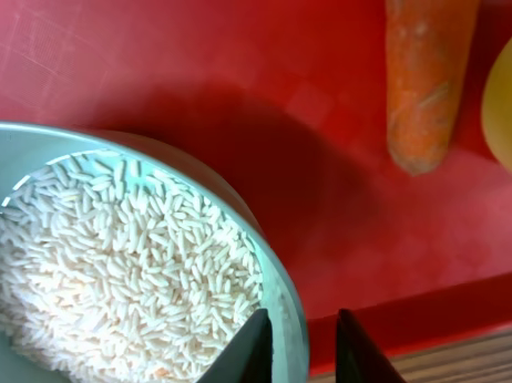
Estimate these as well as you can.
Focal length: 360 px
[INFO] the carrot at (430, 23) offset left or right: 3 centimeters to the right
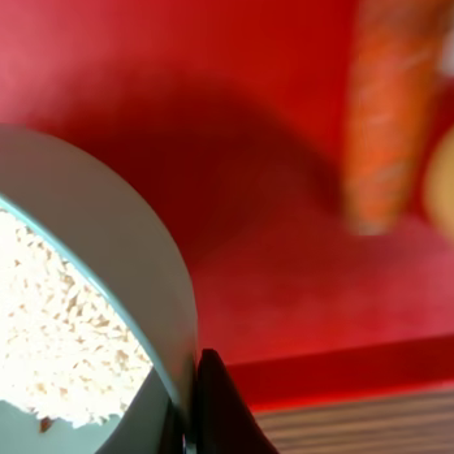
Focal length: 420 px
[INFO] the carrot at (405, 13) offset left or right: 6 centimeters to the right
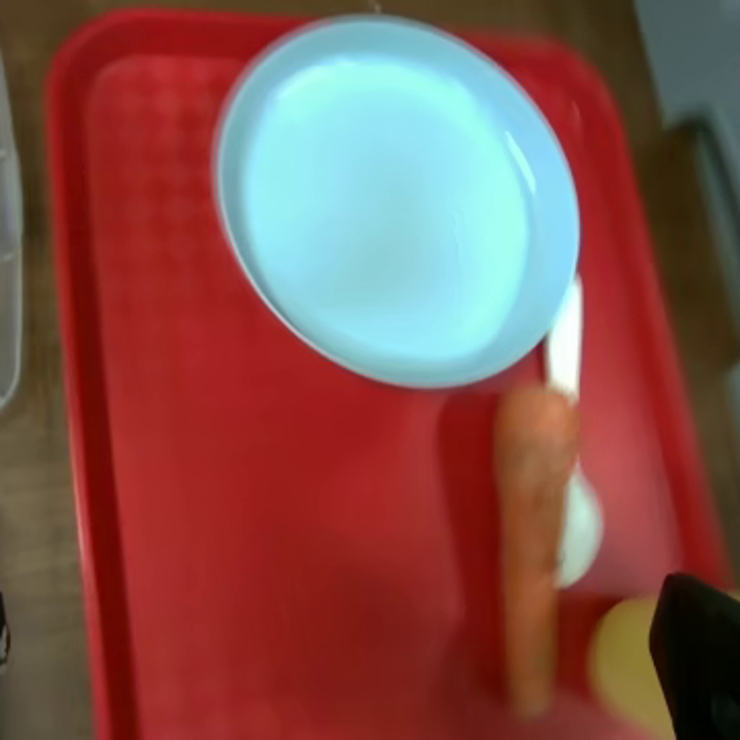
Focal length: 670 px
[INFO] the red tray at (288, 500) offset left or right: 2 centimeters to the left
